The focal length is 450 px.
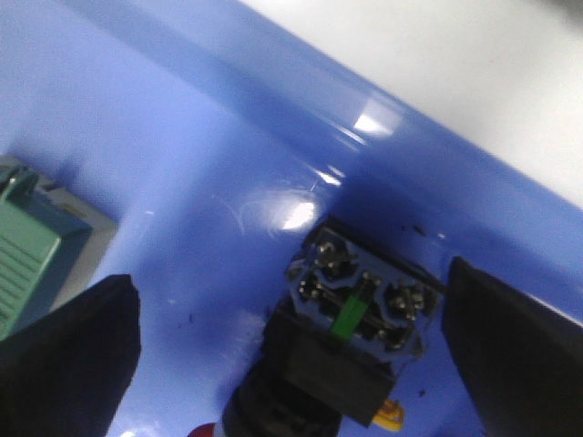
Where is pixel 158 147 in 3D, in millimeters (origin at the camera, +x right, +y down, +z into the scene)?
(-43, -16, 142)

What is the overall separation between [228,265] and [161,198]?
3.0 centimetres

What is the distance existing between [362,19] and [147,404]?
142 mm

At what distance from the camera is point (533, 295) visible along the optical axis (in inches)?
5.25

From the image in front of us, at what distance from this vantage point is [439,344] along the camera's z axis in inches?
5.38

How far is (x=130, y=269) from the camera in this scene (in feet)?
0.482

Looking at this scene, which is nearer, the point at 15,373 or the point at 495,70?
the point at 15,373

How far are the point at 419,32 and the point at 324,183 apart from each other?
54 mm

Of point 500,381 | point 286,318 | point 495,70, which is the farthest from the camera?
point 495,70

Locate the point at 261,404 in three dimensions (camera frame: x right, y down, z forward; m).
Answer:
(-0.008, 0.052, 0.114)

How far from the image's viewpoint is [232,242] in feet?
0.464

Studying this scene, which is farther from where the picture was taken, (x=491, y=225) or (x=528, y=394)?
(x=491, y=225)

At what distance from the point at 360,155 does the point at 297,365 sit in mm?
57

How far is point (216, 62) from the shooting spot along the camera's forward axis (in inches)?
4.94

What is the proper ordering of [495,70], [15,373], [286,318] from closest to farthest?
1. [15,373]
2. [286,318]
3. [495,70]

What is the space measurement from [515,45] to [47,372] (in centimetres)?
14.0

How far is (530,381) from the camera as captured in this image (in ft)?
0.243

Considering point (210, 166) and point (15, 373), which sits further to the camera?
point (210, 166)

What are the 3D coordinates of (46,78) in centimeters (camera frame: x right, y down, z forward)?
(-8.0, -3.9, 14.6)

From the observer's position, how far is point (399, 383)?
13.9 cm

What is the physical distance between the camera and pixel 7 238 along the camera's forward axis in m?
0.125

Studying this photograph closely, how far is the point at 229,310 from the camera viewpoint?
14.3cm

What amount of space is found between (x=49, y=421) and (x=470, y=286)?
0.079 meters
